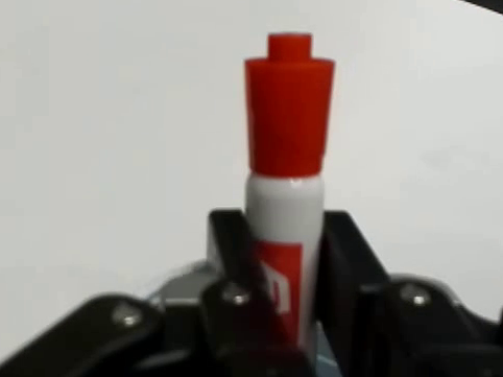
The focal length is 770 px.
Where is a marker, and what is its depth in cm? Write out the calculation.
Position in the image: (287, 78)
Edge pixels: (246, 191), (324, 191)
Size in the image = 324 - 246 = 78 px
Real size ≈ 1.6 cm
Distance from the camera = focal length × real size / size in the image = 770 × 1.6 / 78 = 15.8 cm
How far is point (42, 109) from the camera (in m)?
0.381
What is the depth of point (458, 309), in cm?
12.6
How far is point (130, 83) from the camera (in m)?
0.403
